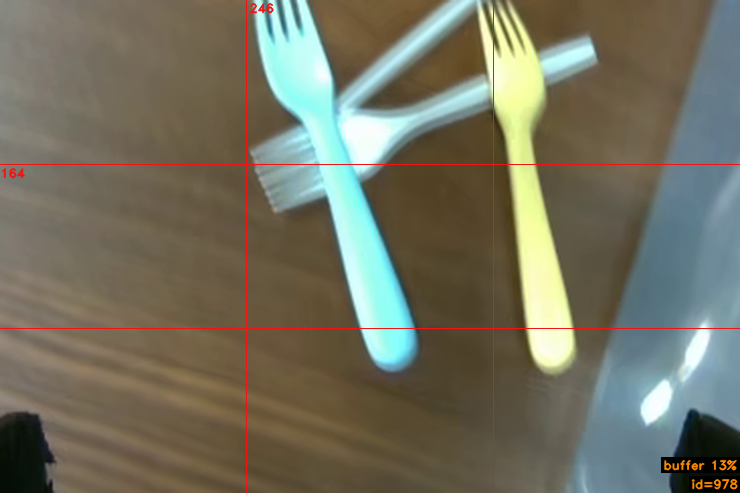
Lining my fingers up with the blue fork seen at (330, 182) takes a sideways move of 1.2 centimeters left.
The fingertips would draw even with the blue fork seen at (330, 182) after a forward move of 16.1 centimeters.
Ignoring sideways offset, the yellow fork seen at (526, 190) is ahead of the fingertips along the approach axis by 18.5 centimeters.
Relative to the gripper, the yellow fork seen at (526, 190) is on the right.
